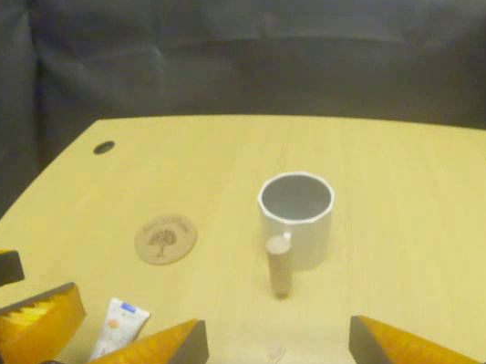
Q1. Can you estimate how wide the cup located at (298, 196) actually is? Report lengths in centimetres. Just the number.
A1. 6

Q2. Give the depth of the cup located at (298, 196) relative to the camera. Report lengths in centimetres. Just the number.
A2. 35

